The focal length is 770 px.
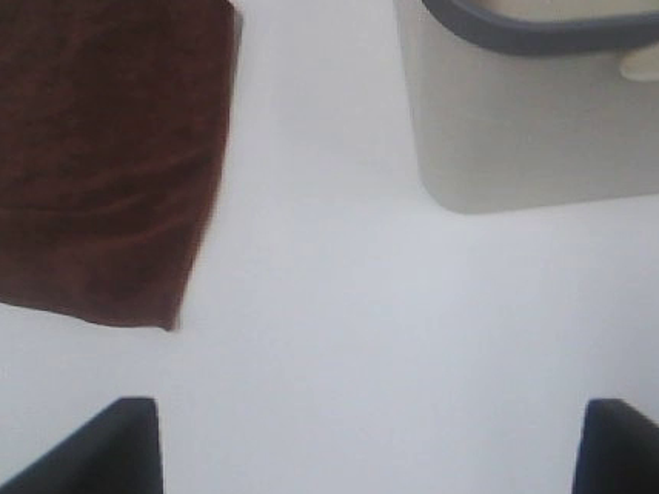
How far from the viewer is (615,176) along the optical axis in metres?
0.407

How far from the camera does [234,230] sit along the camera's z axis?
46.5cm

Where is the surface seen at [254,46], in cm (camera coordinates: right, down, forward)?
(-4.8, -13.1, 50.8)

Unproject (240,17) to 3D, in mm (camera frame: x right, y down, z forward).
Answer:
(-58, -151, 514)

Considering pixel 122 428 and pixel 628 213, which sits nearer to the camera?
pixel 122 428

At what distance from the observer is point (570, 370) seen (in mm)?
419

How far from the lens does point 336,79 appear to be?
493 mm

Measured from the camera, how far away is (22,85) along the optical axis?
0.502 m

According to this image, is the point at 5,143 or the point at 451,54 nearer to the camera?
the point at 451,54

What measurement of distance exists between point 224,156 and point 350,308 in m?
0.129

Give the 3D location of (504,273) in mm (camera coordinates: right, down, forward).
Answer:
(101, 15, 442)

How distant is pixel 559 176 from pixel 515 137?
2.72 inches

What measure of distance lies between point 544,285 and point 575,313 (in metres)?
0.023

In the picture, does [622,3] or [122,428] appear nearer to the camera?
[122,428]

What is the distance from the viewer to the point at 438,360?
42.6 cm

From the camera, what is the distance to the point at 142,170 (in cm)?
48.2

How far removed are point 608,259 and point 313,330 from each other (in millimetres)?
176

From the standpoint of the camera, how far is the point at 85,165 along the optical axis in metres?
0.485

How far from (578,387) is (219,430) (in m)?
0.197

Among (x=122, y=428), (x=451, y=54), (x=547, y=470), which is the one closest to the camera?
(x=122, y=428)

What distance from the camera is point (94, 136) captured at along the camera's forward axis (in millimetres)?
490

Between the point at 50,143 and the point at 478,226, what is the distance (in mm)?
268

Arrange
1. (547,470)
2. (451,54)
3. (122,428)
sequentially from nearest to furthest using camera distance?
(122,428) → (451,54) → (547,470)
